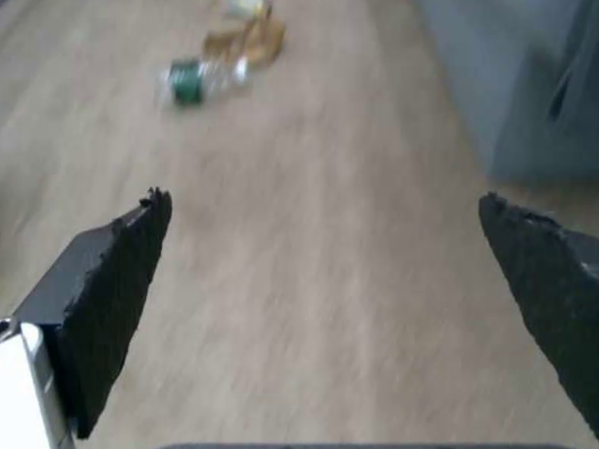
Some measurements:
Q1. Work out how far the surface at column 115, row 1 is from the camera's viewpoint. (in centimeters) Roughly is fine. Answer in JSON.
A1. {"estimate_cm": 103}

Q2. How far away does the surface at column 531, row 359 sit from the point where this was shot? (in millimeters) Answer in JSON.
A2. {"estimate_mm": 416}

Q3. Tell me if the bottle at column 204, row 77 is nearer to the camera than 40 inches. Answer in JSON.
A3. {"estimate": true}

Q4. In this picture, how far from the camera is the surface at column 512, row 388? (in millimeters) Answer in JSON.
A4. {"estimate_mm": 401}

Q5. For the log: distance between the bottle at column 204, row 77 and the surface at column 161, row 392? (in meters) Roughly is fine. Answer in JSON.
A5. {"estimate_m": 0.45}

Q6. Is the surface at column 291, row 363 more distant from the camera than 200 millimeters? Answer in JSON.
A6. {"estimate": true}

